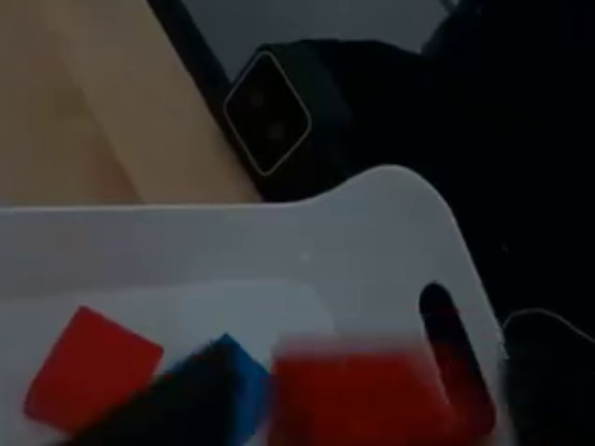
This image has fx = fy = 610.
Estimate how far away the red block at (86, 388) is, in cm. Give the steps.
Actual size ~ 3.5 cm
Endpoints: (62, 429), (123, 327)
Apparent size = sqrt((123 - 62)**2 + (429 - 327)**2) = 119 px
Distance from the camera = focal length * actual size / apparent size = 610 * 3.5 / 119 = 17.9 cm
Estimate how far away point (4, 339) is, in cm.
19.9
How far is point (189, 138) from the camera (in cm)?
28.5
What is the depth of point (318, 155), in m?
0.26
